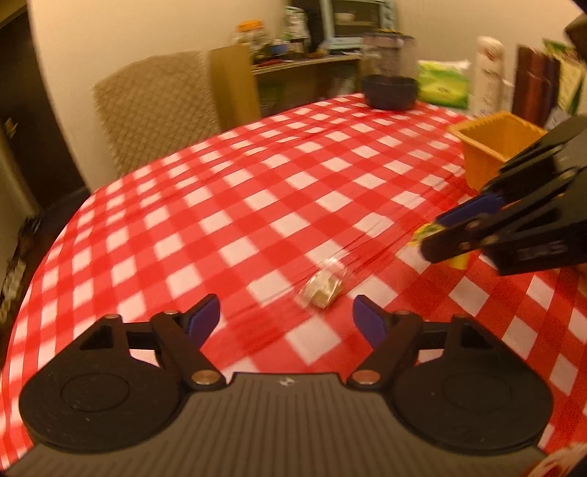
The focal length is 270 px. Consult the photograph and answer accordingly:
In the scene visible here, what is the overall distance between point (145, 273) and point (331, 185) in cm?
21.1

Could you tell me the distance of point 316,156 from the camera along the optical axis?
13.72 inches

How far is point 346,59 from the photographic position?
38.68 inches

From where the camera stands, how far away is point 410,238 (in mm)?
219

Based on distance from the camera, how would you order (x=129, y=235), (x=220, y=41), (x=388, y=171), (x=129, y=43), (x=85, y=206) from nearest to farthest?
(x=129, y=235) → (x=388, y=171) → (x=85, y=206) → (x=129, y=43) → (x=220, y=41)

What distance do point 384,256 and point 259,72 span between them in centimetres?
84.0

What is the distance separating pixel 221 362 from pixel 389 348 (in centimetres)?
12.4

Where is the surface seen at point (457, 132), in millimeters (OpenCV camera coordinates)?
(177, -102, 229)

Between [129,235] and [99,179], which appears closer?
[129,235]

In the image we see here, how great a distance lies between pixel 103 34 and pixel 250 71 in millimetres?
694

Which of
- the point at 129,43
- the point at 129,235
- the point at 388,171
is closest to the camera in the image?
the point at 129,235

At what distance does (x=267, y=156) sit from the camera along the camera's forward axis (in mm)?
361

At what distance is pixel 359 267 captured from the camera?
0.206 m

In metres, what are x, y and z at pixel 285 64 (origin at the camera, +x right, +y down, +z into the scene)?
(-0.003, -0.608, 0.862)

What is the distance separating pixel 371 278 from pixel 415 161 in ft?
0.663

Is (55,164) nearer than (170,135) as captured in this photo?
No

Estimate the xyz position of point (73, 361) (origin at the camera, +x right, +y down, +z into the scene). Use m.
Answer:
(-0.060, 0.037, 0.053)

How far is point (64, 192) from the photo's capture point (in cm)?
211.6

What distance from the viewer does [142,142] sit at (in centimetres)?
85.9

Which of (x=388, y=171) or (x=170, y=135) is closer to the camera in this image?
(x=388, y=171)

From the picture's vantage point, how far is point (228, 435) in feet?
0.136

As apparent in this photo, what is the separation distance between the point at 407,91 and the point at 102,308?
578 mm

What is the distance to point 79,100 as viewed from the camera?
2.629 ft
